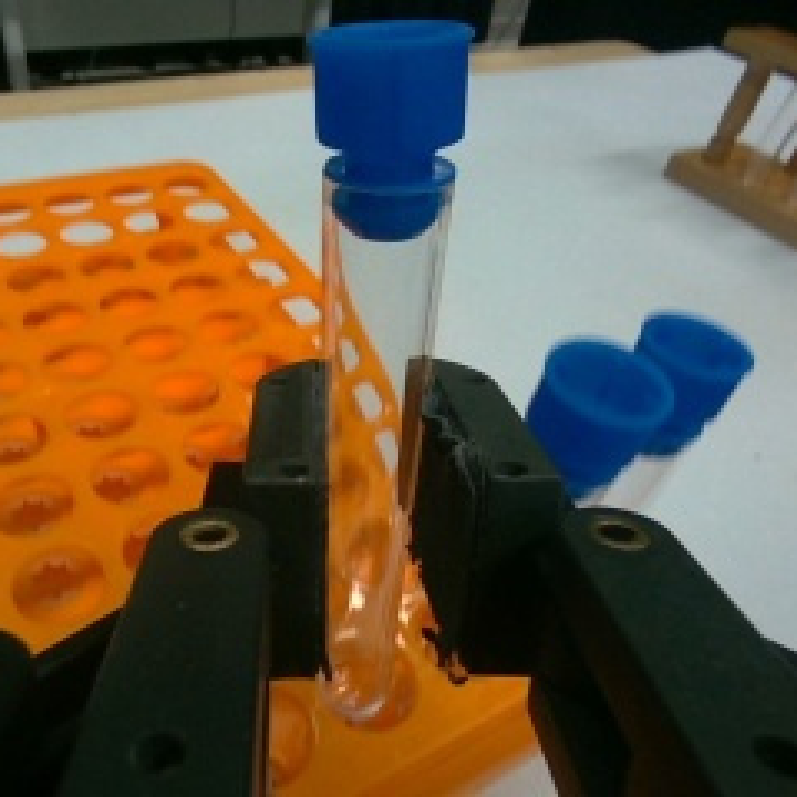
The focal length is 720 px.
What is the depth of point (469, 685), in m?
0.14
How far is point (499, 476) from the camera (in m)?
0.07
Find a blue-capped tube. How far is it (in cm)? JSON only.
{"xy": [393, 64], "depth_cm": 5.9}
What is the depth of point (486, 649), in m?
0.08
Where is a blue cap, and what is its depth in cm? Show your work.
Position in the image: (602, 400)
Edge pixels: (545, 362), (636, 454)
Span in the image = √((636 − 545)² + (454 − 362)²) = 129 px
Real span ≈ 1.6 cm
Distance from the camera = focal length × real span / span in the image = 720 × 1.6 / 129 = 8.9 cm
